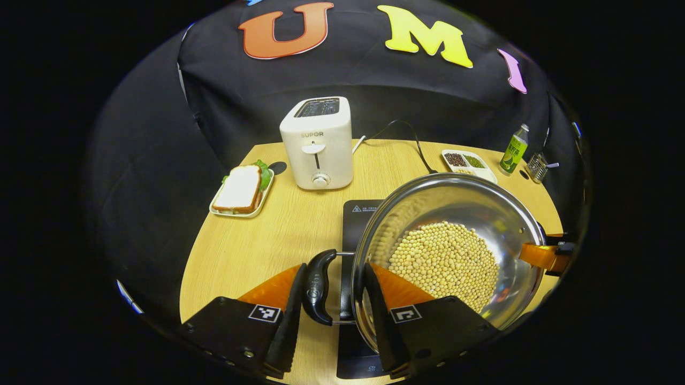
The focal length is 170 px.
<question>How far is the sandwich tray seen at column 241, row 189 from me, looking through this camera? Use a full sentence.</question>
<answer>The camera is separated from the sandwich tray seen at column 241, row 189 by 29.8 centimetres.</answer>
<question>Find the distance between the surface at column 378, row 118 and the camera. Use a full sentence.</question>
<answer>From the viewpoint of this photo, the surface at column 378, row 118 is 50.7 centimetres away.</answer>
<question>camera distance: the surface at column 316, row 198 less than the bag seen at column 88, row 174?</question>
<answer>This photo doesn't show any bag.</answer>
<question>Give the pixel coordinates of the white toaster.</question>
<answer>column 319, row 141</answer>
